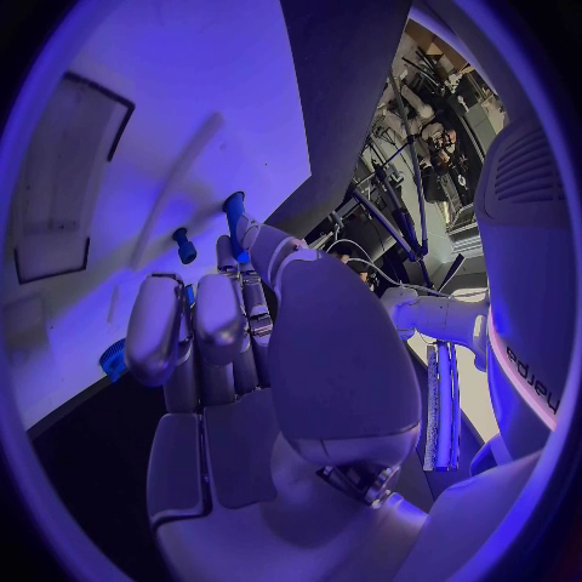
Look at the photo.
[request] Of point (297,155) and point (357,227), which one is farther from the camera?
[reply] Point (357,227), I'd say.
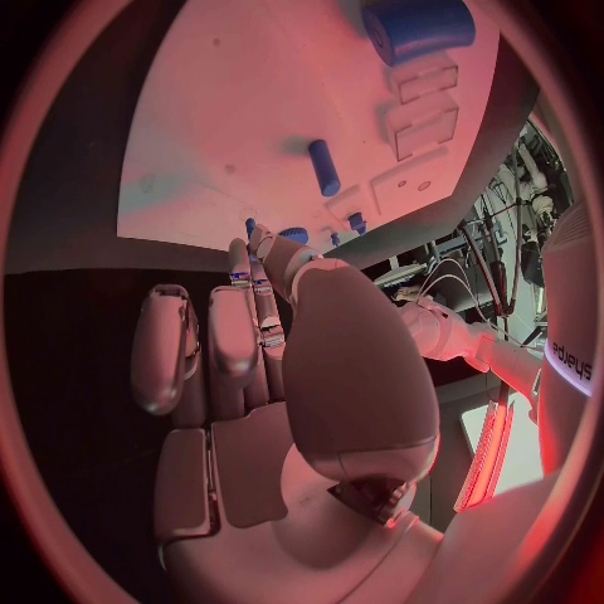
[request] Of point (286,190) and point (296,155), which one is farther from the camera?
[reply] Point (286,190), I'd say.
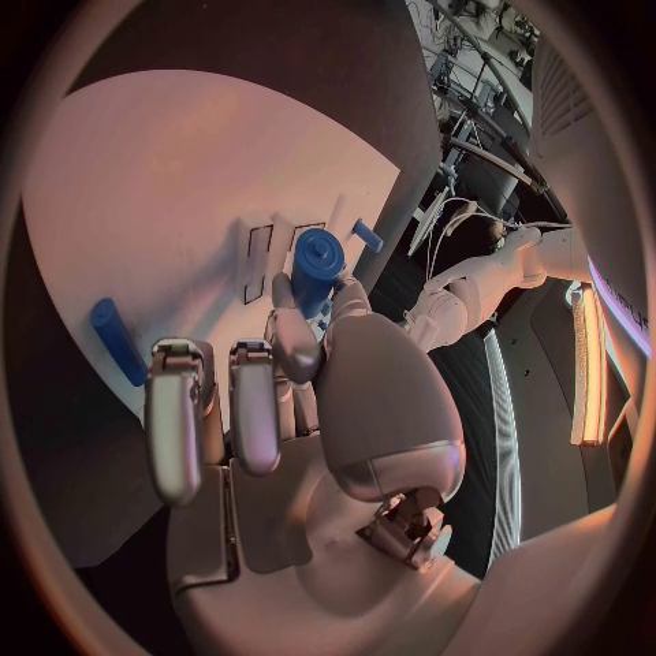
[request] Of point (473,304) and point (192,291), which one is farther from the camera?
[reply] Point (473,304), I'd say.
